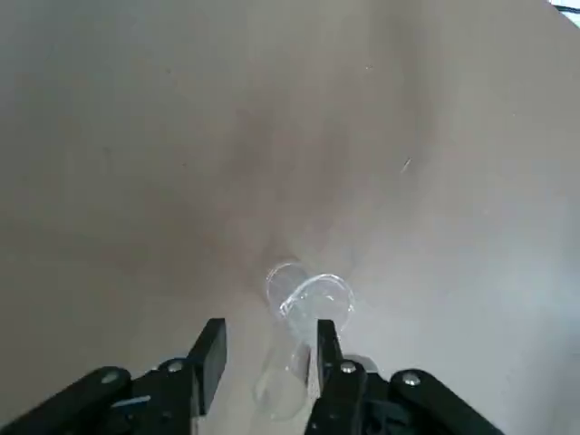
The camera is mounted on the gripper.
Along the viewing direction, how far away is the point at (296, 181)? Report lengths in centimeters. Digits only. -> 27.7
How far does the point at (531, 275) lie from the point of view of this shot? Report lengths in centimeters. Digits only. -> 39.0
Can you tell if the point at (150, 288) is closer to the camera than the point at (359, 402)? (yes/no) -> no
Along the viewing direction, how far away is the point at (86, 42)? Report lengths in centimeters. Digits only. -> 21.6
From the camera, how far is the point at (42, 258)? Report lengths in centimeters. Digits only. -> 21.9
Estimate, in the real 3D scene, the distance from the point at (296, 181) to the point at (42, 258). Report lengths in centimeters. Digits only. -> 18.0
Find the depth of the point at (1, 302). Report lengths in centimeters. Digits only. -> 21.4
